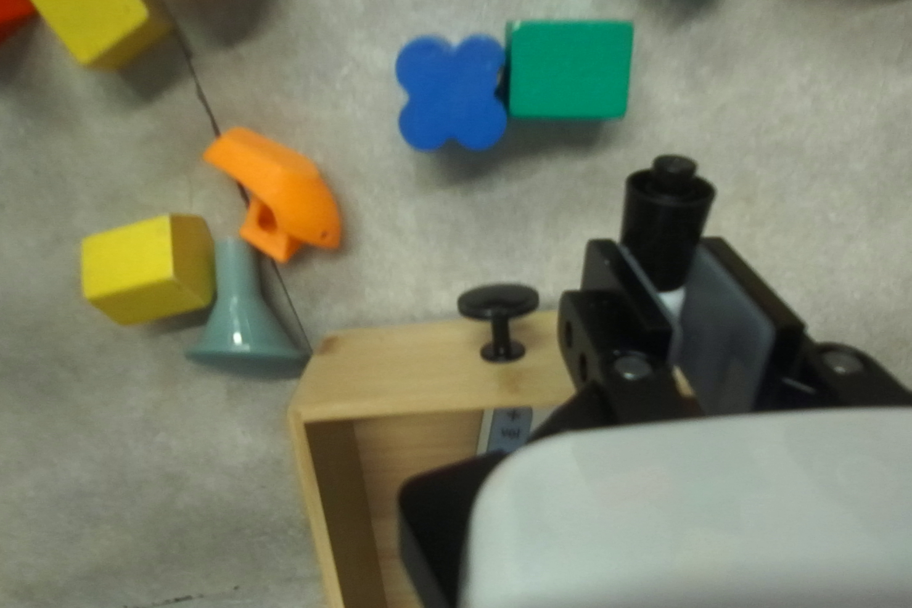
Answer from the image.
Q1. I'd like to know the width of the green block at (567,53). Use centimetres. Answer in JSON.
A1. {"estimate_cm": 4.1}

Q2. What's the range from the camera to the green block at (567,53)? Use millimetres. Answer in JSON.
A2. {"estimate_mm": 224}

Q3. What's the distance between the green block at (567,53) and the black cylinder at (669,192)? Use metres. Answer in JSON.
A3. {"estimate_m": 0.097}

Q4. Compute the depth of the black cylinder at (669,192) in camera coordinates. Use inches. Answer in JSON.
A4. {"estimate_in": 5.8}

